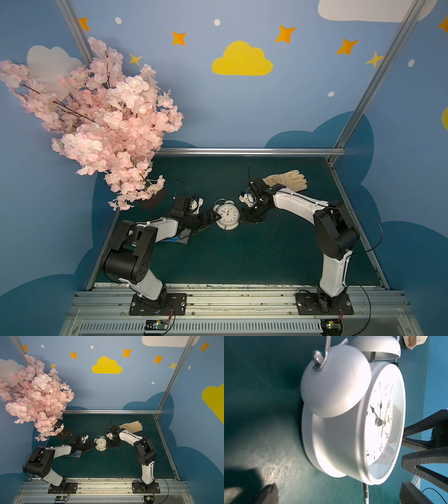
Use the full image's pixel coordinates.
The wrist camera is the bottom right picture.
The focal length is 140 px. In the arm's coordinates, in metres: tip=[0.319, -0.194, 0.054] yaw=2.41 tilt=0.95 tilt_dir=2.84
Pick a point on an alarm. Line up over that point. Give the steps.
Alarm: pixel (350, 420)
Spot straight below the gripper: (301, 462)
Offset right in the image ≈ 0.001 m
Offset up in the image ≈ 0.041 m
Image right, in the arm's axes = (cos(yaw), sin(yaw)) = (cos(2.41), sin(2.41)) = (-0.744, 0.668)
Image up, in the arm's axes = (-sin(yaw), cos(yaw)) = (-0.668, -0.744)
Move = offset right · image right + offset up · image up = 0.001 · (-0.744, 0.668) + 0.041 · (-0.668, -0.744) = (-0.028, -0.030) m
Goal = tip + move = (0.319, -0.194) + (-0.028, -0.030) = (0.291, -0.224) m
Distance to move = √((-0.028)² + (-0.030)²) = 0.041 m
Lined up already (within 0.02 m)? 0.041 ≥ 0.02, so no
